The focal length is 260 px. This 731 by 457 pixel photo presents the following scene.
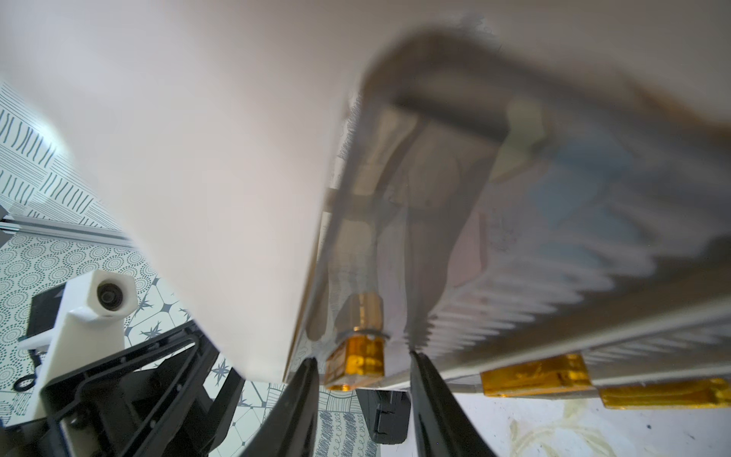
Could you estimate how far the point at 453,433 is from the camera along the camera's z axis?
0.060m

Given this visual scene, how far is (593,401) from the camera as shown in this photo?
0.630ft

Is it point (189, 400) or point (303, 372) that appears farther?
point (189, 400)

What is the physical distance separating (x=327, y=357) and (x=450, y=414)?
48mm

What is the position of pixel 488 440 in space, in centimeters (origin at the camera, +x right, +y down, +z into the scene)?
(13.9, 22.0, 27.9)

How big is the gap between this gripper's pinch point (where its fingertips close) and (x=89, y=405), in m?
0.146

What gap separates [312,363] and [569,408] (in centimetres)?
24.1

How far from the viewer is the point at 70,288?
16.8 centimetres

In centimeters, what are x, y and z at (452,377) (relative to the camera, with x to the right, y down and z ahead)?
(4.3, 6.8, 12.1)

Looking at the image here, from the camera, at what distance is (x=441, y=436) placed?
0.204 feet

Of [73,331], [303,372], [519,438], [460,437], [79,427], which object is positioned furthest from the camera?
[519,438]

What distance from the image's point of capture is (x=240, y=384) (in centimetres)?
17.2

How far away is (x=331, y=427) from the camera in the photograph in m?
0.575

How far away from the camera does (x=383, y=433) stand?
0.429 m

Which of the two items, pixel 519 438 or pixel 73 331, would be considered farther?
pixel 519 438

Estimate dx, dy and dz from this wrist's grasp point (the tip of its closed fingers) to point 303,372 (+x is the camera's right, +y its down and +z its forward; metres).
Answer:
(-0.019, -0.006, -0.013)

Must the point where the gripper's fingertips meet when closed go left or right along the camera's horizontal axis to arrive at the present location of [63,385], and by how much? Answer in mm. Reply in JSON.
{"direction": "left", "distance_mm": 149}

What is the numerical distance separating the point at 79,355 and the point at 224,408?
9.3cm

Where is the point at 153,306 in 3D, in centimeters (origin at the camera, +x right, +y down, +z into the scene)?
(-50.1, 18.6, 61.2)

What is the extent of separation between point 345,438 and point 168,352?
0.582 metres

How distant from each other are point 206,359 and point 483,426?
30.5cm

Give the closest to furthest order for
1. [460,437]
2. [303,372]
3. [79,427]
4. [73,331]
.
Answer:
[460,437] < [303,372] < [79,427] < [73,331]

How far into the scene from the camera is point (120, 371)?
13.0 centimetres

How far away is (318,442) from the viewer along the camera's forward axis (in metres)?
0.555

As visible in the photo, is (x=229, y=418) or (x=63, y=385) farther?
(x=229, y=418)

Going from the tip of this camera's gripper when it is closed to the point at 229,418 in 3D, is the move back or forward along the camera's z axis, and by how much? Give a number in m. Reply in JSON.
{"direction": "forward", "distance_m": 0.075}

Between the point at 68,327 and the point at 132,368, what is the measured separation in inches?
2.70
